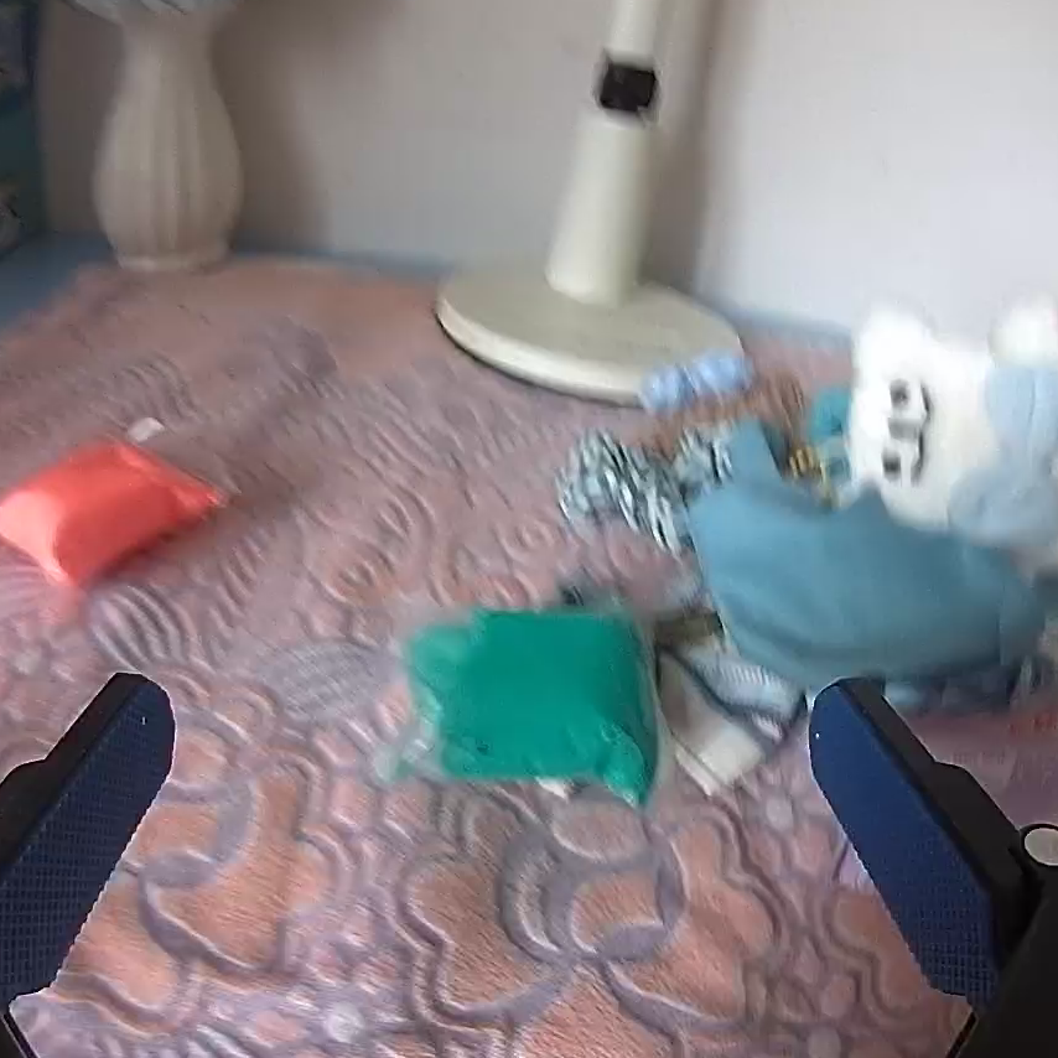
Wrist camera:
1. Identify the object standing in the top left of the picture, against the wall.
It is a cream-coloured, ribbed, vase-shaped object that looks like a lamp base.
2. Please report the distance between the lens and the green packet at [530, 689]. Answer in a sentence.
Along the camera's viewing axis, the green packet at [530, 689] is 15.3 cm out.
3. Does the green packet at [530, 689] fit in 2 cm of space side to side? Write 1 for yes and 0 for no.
0
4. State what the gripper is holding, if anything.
Nothing; its jaws are open.
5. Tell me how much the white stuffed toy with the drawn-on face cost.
The photo doesn't show what the stuffed toy cost, so I can't tell.
